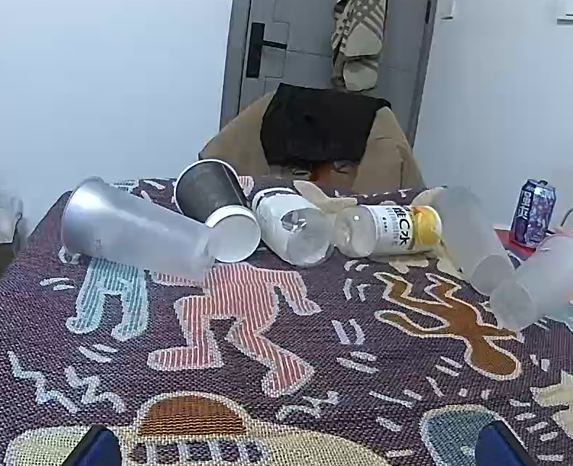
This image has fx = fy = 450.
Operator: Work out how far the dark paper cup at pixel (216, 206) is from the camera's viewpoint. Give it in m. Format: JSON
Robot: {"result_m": 0.476}
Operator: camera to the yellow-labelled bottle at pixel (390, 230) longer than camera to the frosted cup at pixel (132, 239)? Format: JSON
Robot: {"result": true}
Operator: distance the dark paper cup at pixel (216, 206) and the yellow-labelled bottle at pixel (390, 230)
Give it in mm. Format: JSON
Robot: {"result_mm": 205}
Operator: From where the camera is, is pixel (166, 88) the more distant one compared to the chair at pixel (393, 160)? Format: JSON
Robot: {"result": true}
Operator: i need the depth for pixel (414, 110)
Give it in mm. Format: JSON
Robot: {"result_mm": 1993}
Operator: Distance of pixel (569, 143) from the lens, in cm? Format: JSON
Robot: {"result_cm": 113.1}
